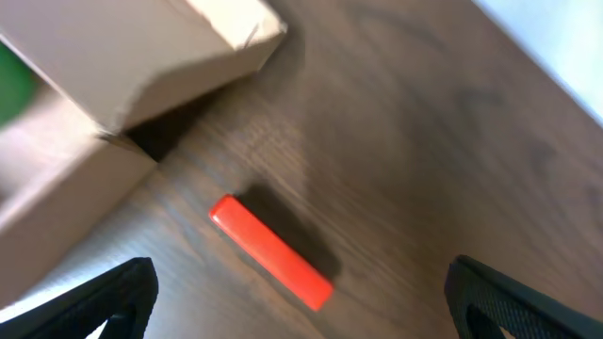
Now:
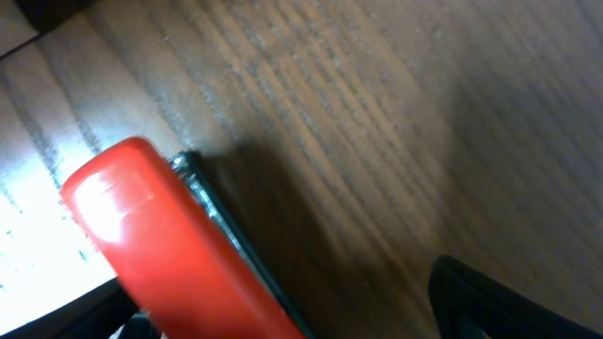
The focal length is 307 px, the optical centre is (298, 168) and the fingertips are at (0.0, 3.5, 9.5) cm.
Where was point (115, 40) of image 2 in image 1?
[188, 157]
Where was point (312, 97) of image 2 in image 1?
[275, 160]
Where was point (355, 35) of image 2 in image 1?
[286, 131]
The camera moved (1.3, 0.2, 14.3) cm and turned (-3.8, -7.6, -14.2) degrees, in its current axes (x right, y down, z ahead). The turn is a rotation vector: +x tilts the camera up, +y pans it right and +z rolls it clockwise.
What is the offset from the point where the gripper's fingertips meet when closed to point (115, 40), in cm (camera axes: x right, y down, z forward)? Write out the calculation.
Match in image 1: (188, 157)
Lens distortion: small
With the camera's turn undone = (188, 157) rotated by (3.8, 7.6, 14.2) degrees = (239, 116)
Parallax in x = 239 - 115 = 124 px
Pixels from centre = 239 - 298 = -59 px
Depth = (focal length × move right - pixels from centre × move ahead) / parallax = (307 × 1.3 - (-59) × 14.3) / 124 = (399.1 - (-843.7)) / 124 = 1242.8 / 124 = 10.0 cm
Right of the camera = (x - centre x) × depth / focal length = (115 - 298) × 10.0 / 307 = -6.0 cm
Down from the camera = (y - centre y) × depth / focal length = (40 - 168) × 10.0 / 307 = -4.2 cm
Offset = (right, down, depth) - fingertips = (-6.0, -4.2, 10.0) - (0.0, 3.5, 9.5) = (-6.0, -7.7, 0.5) cm
Would the fingertips close on that exact spot? no
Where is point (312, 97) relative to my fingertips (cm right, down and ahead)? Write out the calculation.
Match in image 1: (275, 160)
Lens distortion: too large to triangulate
Estimated depth ≈ 10.4 cm
Right of the camera = (x - centre x) × depth / focal length = (312 - 298) × 10.4 / 307 = 0.5 cm
Down from the camera = (y - centre y) × depth / focal length = (97 - 168) × 10.4 / 307 = -2.4 cm
Offset = (right, down, depth) - fingertips = (0.5, -2.4, 10.4) - (0.0, 3.5, 9.5) = (0.5, -5.9, 0.9) cm
Would the fingertips close on that exact spot? no
